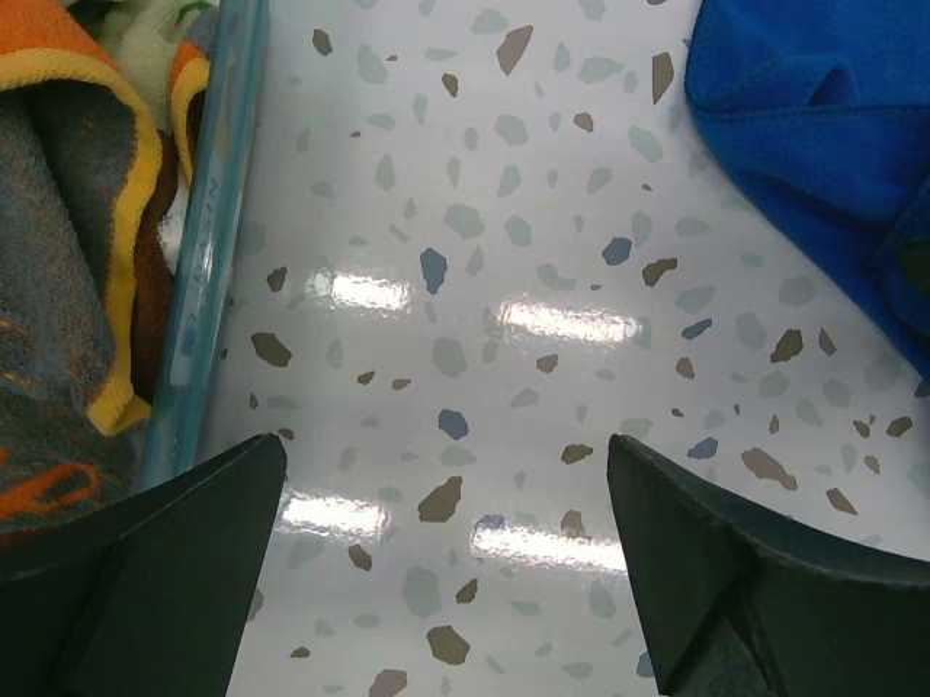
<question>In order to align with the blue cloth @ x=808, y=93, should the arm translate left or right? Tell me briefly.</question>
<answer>Right, as far as I can tell.</answer>
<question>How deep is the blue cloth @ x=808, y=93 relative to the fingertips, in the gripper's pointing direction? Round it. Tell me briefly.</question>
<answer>17 centimeters.</answer>
